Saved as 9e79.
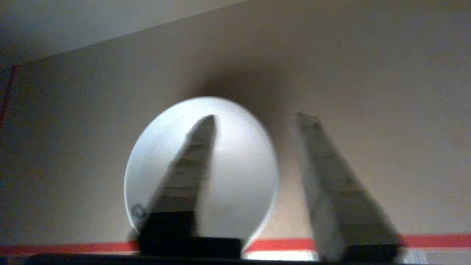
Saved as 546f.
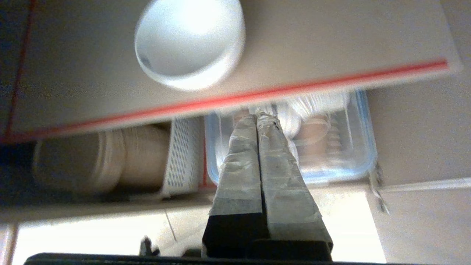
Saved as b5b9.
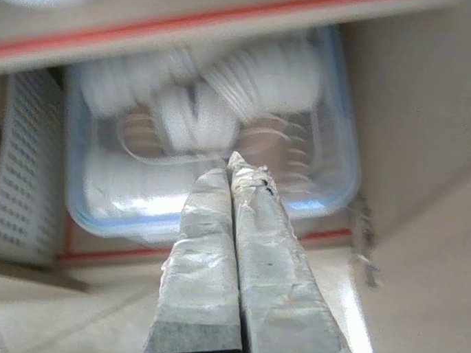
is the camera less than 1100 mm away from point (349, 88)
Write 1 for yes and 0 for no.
1

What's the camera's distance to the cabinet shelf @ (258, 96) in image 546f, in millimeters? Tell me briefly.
It's about 265 mm away.

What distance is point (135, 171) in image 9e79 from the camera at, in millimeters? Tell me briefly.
Somewhere near 189 mm.

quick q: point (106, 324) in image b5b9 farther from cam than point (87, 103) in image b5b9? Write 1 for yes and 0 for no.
1

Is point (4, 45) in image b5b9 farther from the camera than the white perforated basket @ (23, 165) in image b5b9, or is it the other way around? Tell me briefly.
The white perforated basket @ (23, 165) in image b5b9 is farther.

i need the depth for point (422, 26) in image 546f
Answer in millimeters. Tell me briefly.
233 mm from the camera.

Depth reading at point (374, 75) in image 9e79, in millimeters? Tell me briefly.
Roughly 216 mm.

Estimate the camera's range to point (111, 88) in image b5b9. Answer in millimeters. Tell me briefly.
Estimated at 525 mm.

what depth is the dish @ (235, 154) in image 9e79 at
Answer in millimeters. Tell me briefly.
Around 211 mm.

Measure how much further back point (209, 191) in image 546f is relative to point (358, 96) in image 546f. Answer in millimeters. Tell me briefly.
Point (209, 191) in image 546f is farther by 274 mm.

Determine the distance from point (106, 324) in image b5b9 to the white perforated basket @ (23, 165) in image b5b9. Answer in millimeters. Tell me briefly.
Estimated: 304 mm.

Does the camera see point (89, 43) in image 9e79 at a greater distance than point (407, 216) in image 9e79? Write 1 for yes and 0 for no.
1

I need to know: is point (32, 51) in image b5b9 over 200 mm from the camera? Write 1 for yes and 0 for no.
1

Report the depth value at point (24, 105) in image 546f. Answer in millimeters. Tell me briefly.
Depth: 372 mm.

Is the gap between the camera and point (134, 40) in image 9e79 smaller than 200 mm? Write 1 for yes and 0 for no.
0

